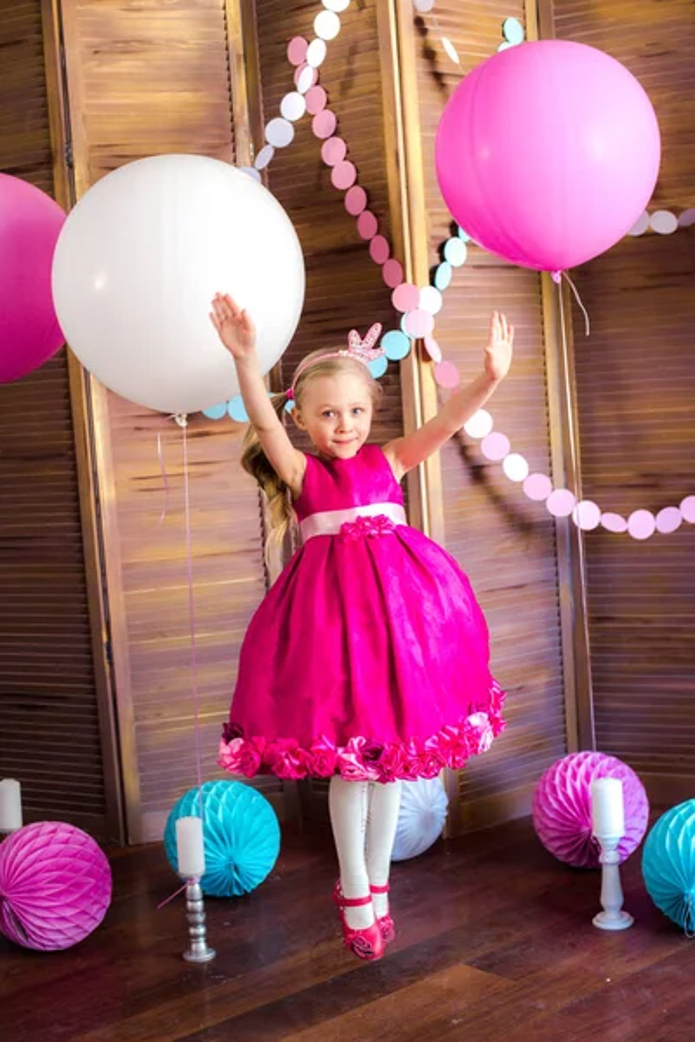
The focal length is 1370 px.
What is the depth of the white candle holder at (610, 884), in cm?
259.6
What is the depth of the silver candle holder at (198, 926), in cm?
253.9
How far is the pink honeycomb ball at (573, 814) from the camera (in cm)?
287.3
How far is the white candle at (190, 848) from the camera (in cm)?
254.1
